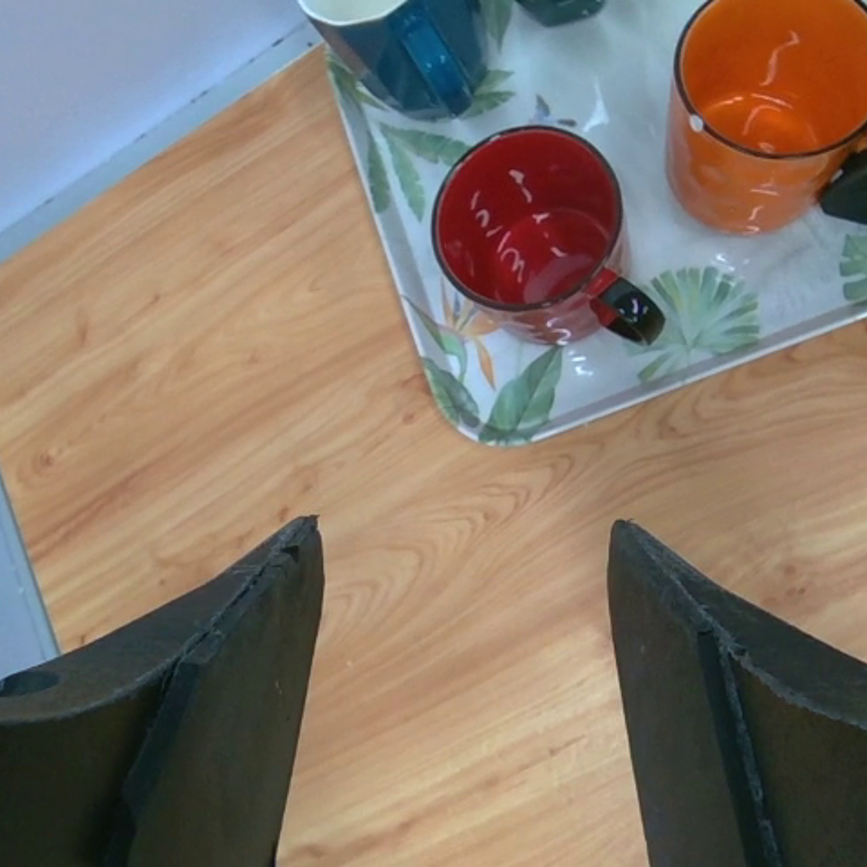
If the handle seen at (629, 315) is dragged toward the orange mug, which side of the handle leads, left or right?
right
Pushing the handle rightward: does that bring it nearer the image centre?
no
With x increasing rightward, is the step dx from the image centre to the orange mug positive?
yes
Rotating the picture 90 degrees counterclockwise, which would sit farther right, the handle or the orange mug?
the handle
